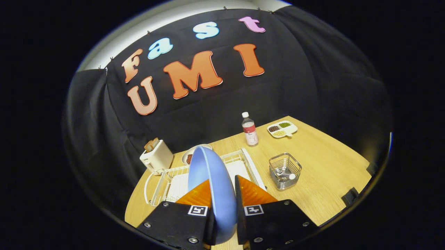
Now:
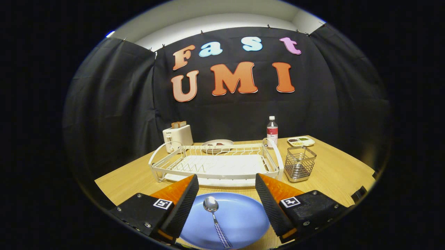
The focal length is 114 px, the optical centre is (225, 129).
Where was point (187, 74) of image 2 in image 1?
[141, 83]
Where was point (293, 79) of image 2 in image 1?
[260, 59]
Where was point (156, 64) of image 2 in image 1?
[109, 80]
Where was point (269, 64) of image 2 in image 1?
[230, 48]
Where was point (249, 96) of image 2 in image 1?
[214, 89]
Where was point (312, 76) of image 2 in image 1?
[282, 53]
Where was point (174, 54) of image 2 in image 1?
[123, 64]
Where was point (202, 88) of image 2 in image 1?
[162, 94]
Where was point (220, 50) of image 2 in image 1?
[170, 46]
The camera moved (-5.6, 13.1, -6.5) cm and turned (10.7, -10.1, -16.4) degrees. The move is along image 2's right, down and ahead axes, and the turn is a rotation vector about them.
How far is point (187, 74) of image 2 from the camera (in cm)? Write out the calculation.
Match in image 1: (141, 83)
Lens distortion: too large to triangulate
Depth ~ 84.0 cm
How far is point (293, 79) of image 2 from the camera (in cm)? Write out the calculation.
Match in image 1: (260, 59)
Lens distortion: too large to triangulate
Depth ~ 69.4 cm
